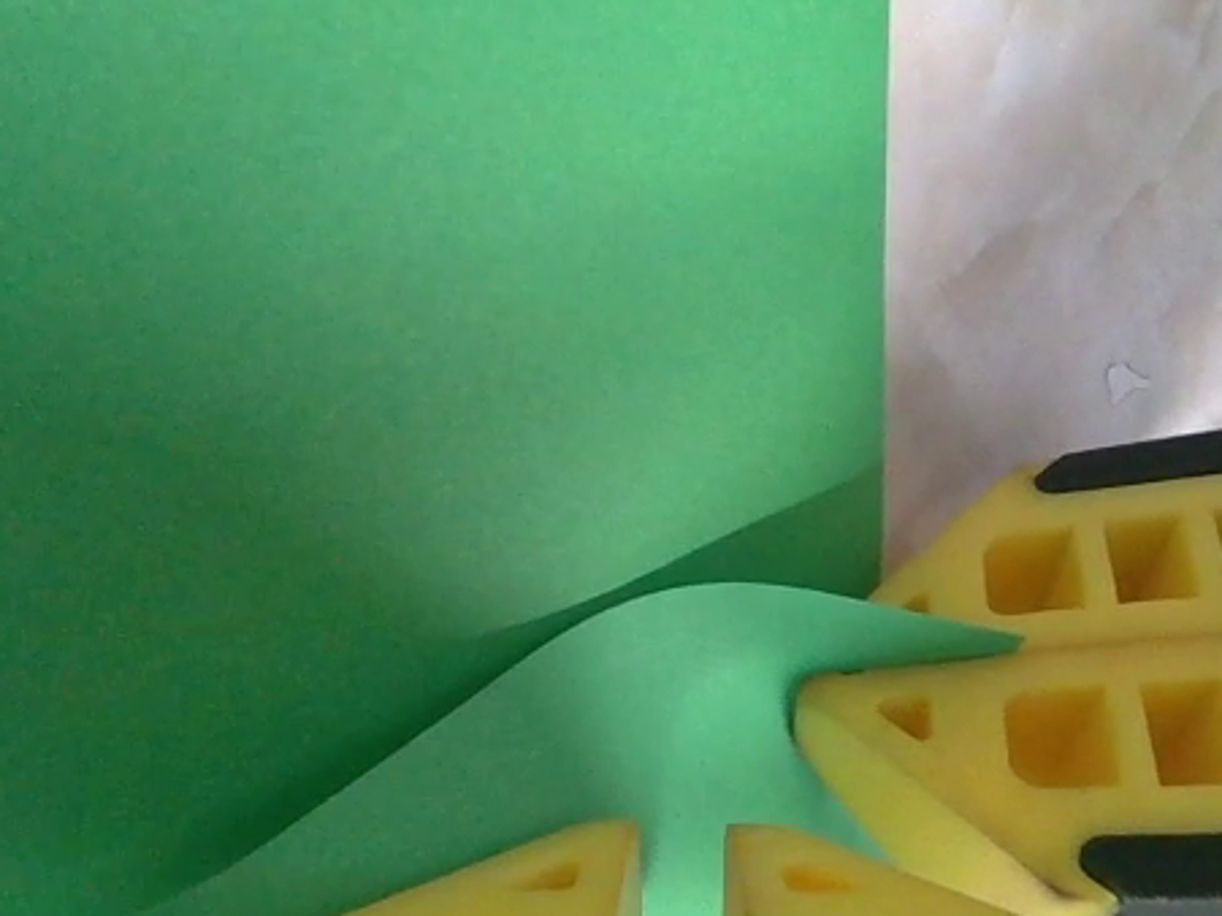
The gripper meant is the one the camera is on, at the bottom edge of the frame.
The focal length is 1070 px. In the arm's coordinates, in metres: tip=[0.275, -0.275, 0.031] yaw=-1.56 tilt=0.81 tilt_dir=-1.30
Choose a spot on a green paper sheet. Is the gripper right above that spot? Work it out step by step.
Green paper sheet: at (646, 719)
Spot straight below the gripper: (608, 830)
Error right in the image ≈ 0.006 m
Error up in the image ≈ 0.009 m
Image right, in the arm's axes = (cos(yaw), sin(yaw)) = (cos(-1.56), sin(-1.56)) = (0.011, -1.000)
Image up, in the arm's axes = (-sin(yaw), cos(yaw)) = (1.000, 0.011)
Move = error right × image right + error up × image up = 0.006 × (0.011, -1.000) + 0.009 × (1.000, 0.011) = (0.009, -0.006) m
Target = tip + move = (0.275, -0.275) + (0.009, -0.006) = (0.284, -0.281) m
Length of the move = √(0.009² + (-0.006)²) = 0.011 m
Lined up (within 0.02 m)? 0.011 < 0.02, so yes
